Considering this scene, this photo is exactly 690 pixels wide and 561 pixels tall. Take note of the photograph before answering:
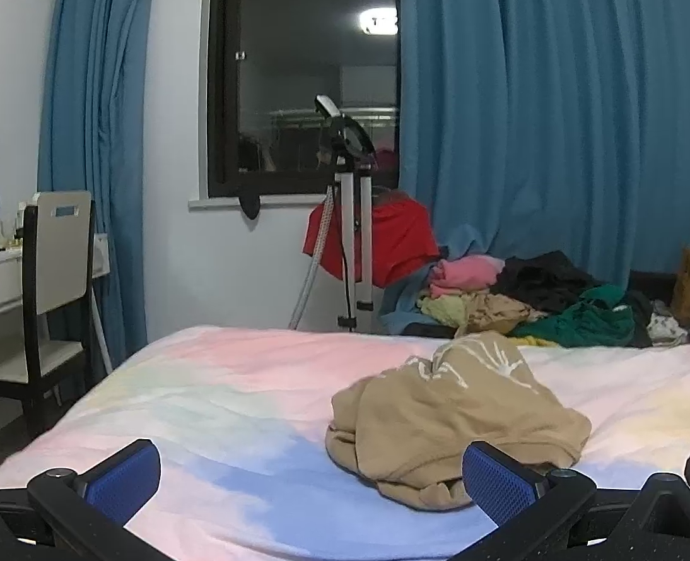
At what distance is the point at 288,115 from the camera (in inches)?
69.75

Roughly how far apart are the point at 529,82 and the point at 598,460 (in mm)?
1491

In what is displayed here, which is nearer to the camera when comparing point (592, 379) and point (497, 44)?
point (592, 379)

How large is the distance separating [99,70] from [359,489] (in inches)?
73.86

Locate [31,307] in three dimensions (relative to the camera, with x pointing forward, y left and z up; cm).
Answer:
(103.2, 81.7, -5.0)

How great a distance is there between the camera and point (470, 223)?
1.59 m

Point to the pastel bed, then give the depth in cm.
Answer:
[214,390], 55.3 cm

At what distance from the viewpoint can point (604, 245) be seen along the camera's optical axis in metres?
1.57

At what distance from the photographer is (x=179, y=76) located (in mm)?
1682

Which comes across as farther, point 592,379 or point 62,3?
point 62,3

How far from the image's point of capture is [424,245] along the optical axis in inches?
54.67

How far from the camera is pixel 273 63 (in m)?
1.74

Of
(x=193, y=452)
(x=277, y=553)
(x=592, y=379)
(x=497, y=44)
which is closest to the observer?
(x=277, y=553)

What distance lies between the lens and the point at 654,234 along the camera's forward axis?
1.53m

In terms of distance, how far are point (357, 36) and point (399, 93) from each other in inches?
12.02

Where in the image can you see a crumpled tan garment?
(454, 416)

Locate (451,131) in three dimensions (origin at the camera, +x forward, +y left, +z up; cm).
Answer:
(154.4, -37.1, 51.9)

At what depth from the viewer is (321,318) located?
1.77m

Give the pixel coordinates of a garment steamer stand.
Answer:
[349, 221]

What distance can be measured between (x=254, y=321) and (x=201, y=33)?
120.0 centimetres
